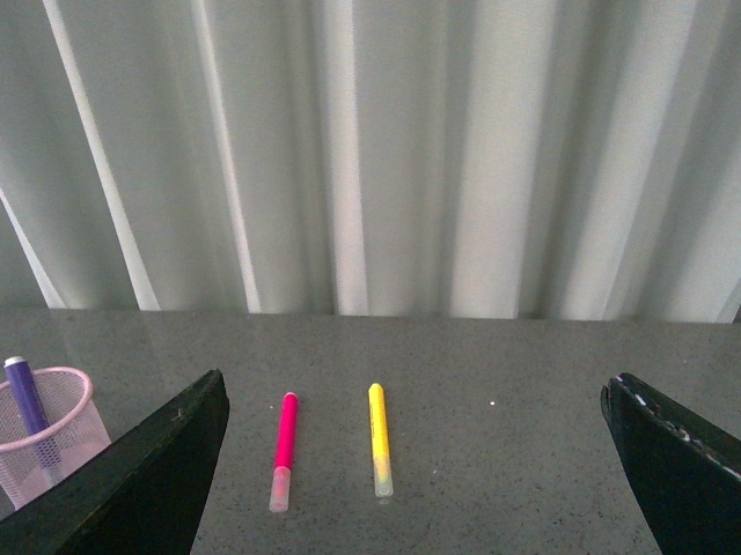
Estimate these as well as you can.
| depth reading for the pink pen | 0.451 m. |
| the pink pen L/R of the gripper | Left. |
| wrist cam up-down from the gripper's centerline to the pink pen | Down: 0.283 m. |
